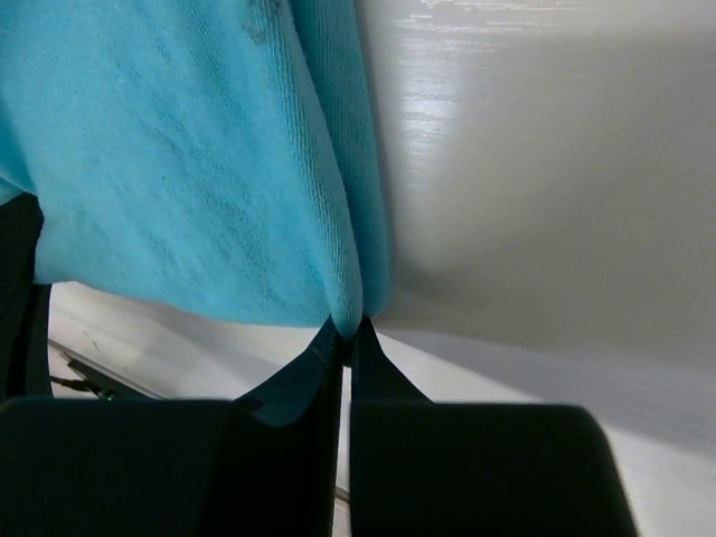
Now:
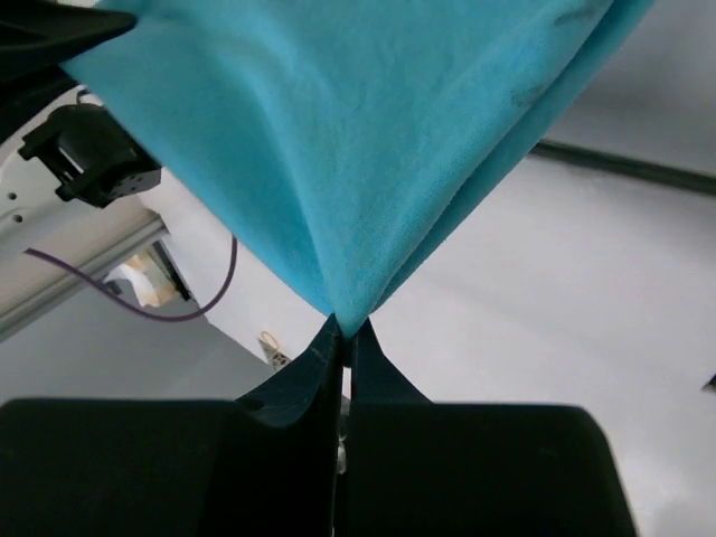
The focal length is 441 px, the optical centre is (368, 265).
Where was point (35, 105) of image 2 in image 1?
moved
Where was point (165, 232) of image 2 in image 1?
hidden
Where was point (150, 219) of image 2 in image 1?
hidden
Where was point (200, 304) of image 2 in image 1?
hidden
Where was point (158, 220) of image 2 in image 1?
hidden
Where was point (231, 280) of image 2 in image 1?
hidden
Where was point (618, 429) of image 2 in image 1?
out of view
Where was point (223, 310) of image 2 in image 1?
hidden
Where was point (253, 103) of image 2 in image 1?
out of view
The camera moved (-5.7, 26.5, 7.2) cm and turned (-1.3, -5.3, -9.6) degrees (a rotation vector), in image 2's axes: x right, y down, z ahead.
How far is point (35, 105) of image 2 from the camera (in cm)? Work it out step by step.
Same point in image 1: it moved, so can't triangulate
Estimated depth ~ 18.6 cm
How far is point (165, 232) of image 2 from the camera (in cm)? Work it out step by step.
Same point in image 1: hidden, so can't triangulate
Estimated depth ~ 77.9 cm
